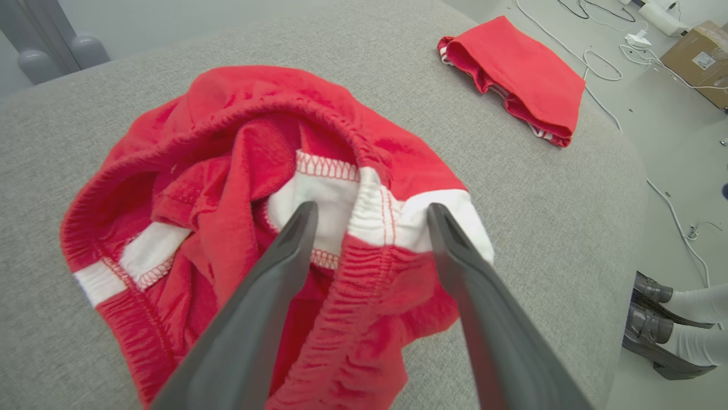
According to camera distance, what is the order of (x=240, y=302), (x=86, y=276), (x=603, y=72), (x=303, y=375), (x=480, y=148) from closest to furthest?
(x=240, y=302) → (x=303, y=375) → (x=86, y=276) → (x=480, y=148) → (x=603, y=72)

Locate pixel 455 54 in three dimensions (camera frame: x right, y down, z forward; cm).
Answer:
(10.3, -16.1, 31.9)

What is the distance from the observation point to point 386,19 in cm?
37.2

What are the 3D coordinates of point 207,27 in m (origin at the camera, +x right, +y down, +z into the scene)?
(-0.298, -0.314, 0.510)

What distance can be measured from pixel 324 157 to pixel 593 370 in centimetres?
24.6

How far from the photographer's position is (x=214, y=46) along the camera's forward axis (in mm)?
263

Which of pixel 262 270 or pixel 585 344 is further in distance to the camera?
pixel 585 344

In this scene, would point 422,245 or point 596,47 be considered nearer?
point 422,245

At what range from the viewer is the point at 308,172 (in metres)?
0.106

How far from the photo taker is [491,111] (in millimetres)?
305

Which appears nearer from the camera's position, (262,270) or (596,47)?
(262,270)

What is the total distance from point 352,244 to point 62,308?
149mm

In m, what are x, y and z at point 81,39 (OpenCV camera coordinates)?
(-0.429, -0.233, 0.390)

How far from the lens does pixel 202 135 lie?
11.3cm

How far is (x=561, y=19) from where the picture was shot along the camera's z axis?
5.524 feet

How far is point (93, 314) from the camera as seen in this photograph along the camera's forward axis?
125 mm

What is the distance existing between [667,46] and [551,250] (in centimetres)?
285.5

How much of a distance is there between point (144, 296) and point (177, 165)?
6.4 centimetres

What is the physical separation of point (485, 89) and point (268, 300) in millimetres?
321

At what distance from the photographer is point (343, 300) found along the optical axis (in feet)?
0.294

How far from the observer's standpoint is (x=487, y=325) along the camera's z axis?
0.205 feet

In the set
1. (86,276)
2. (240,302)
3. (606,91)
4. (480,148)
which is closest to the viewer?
(240,302)

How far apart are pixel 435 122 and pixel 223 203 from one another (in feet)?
0.710
